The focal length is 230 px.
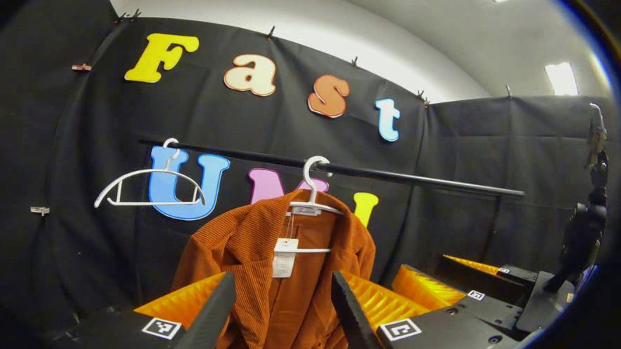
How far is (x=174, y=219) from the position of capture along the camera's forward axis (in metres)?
0.734

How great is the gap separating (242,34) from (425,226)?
56.13 inches

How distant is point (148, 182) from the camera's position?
69.0 centimetres

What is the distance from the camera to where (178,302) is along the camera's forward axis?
9.0 cm

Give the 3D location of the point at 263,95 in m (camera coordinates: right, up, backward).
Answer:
(-0.201, 0.393, -0.909)

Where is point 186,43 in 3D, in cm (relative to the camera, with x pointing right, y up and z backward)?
(-55.6, 69.7, -75.1)

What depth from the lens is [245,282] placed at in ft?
0.994

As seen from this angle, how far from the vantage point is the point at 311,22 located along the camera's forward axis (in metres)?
1.425

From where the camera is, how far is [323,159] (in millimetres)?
392

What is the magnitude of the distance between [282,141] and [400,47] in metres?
1.662

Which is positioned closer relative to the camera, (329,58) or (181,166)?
(181,166)

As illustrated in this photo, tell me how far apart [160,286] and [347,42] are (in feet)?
7.147

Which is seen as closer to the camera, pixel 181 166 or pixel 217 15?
pixel 181 166

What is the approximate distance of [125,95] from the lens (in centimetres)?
64.9

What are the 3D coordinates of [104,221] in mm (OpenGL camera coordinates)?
(-862, -234, -624)

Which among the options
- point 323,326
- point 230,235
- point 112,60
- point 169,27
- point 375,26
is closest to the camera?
point 230,235

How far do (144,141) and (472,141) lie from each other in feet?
4.494

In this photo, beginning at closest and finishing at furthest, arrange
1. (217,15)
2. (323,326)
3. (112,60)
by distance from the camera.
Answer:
(323,326)
(112,60)
(217,15)

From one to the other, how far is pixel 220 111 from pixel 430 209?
3.577 feet

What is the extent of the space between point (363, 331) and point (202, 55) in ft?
3.651

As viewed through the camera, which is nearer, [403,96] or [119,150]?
[119,150]

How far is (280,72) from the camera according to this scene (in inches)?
37.28

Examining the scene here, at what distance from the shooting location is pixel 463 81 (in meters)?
1.815
